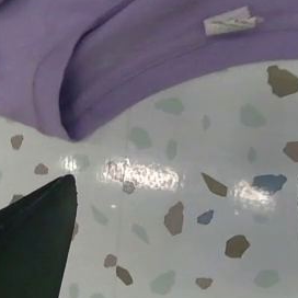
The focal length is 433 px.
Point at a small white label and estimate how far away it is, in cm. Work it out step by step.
Position in the image: (231, 23)
Edges: (204, 28), (252, 16)
Size in pixels = sqrt((252 - 204)**2 + (28 - 16)**2) = 49 px
Real size ~ 2.7 cm
Distance from the camera = focal length * real size / size in pixels = 433 * 2.7 / 49 = 23.9 cm
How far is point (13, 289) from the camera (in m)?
0.098
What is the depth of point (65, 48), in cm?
22.7
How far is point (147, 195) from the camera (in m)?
0.259
